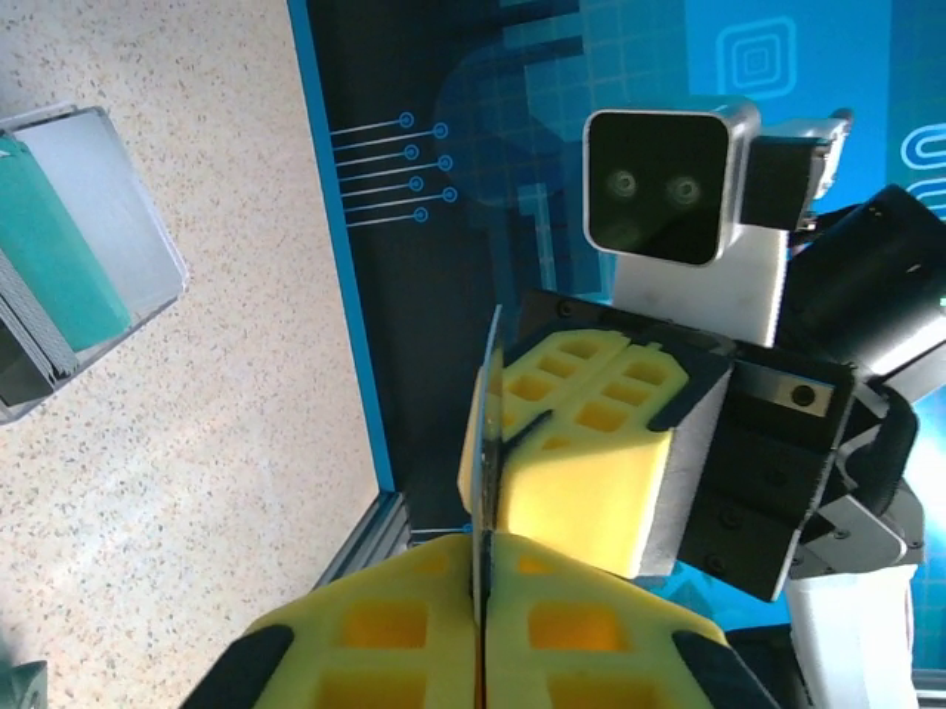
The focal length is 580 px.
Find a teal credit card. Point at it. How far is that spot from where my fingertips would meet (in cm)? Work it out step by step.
Where the fingertips would meet: pixel (480, 564), depth ≈ 9.3 cm
Teal credit card: pixel (45, 244), depth ≈ 24.2 cm
Forward = object depth - fingertip depth = 24.2 - 9.3 = 14.9 cm
Right of the fingertips ≈ -18.3 cm
Down from the fingertips ≈ -8.1 cm
Distance = √(forward² + right² + down²) = √(14.9² + (-18.3)² + (-8.1)²) = 25.0 cm
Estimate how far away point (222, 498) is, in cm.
42.8
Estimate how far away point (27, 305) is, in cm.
23.0
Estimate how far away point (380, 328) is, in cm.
75.3
